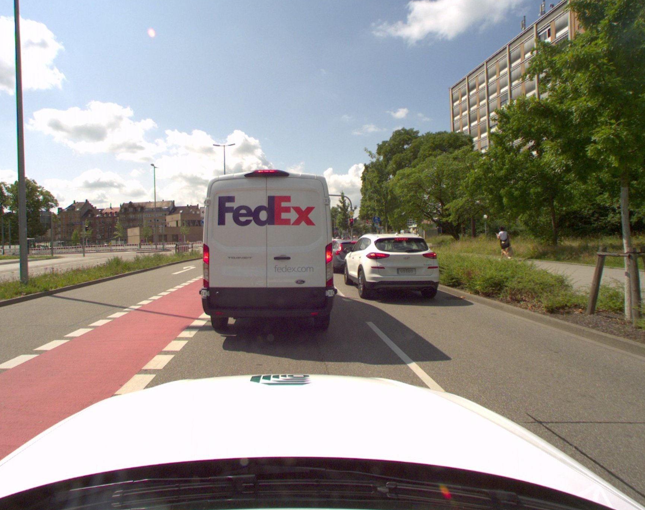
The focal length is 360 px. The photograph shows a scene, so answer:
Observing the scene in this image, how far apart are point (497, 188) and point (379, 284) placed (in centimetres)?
1238

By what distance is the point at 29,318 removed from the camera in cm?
637

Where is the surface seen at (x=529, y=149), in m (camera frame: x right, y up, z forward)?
(10.73, 5.56, 20.57)

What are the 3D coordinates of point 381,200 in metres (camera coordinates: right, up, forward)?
(3.04, 2.95, 20.26)

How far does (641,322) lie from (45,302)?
11285mm

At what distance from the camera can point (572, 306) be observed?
7.44m

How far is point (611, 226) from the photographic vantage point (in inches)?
1093

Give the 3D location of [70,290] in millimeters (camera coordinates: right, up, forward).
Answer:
(-7631, -1079, 10025)

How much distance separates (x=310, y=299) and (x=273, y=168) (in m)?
1.97

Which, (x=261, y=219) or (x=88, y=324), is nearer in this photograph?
(x=261, y=219)

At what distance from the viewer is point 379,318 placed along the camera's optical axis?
7.21 metres

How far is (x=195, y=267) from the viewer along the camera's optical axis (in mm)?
18363

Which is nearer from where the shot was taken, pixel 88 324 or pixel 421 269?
pixel 88 324

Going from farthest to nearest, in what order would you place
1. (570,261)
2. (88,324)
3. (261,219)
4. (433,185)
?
(433,185) > (570,261) > (88,324) > (261,219)

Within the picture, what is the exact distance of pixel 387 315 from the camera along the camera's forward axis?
7.42 metres

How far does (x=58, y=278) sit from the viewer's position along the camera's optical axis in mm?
11117

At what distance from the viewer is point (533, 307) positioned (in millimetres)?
7829

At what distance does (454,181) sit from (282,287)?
1135 inches

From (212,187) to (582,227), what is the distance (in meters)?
31.6

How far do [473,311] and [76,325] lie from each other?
7685 mm

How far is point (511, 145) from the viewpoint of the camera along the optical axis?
18.8 m

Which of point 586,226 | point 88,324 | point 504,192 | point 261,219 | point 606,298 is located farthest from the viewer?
point 586,226

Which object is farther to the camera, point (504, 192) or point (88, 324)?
point (504, 192)
